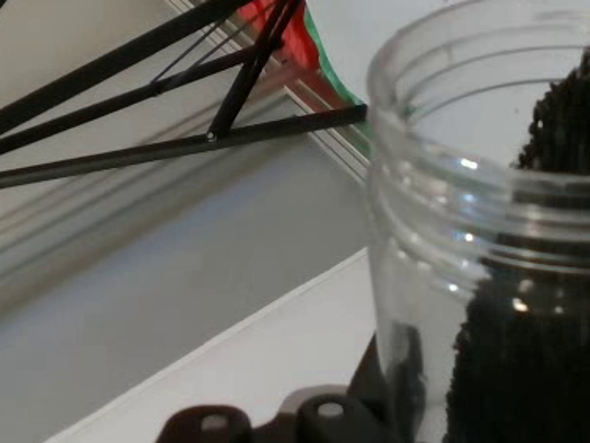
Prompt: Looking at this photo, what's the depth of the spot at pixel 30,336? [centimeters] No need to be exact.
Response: Roughly 105 centimetres

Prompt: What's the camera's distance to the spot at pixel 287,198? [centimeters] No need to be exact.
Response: Roughly 109 centimetres

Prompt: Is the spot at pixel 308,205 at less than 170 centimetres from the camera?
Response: Yep

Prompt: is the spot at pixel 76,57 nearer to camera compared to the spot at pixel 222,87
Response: Nope

